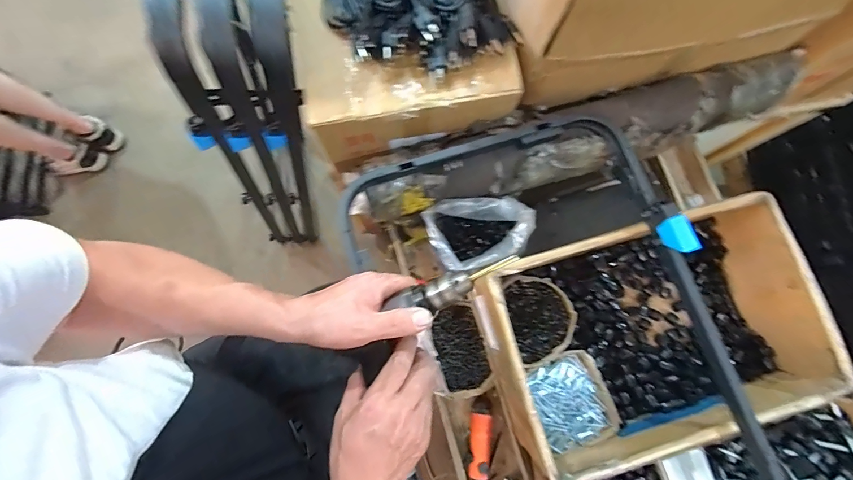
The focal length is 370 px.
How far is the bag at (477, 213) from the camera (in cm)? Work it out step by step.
Edge pixels: (426, 232), (535, 226)
Physical size ≈ 20.7 cm
Size in pixels = sqrt((535 - 426)^2 + (232 - 226)^2) = 109 px
Depth = focal length * physical size / size in pixels = 370 * 20.7 / 109 = 70.3 cm
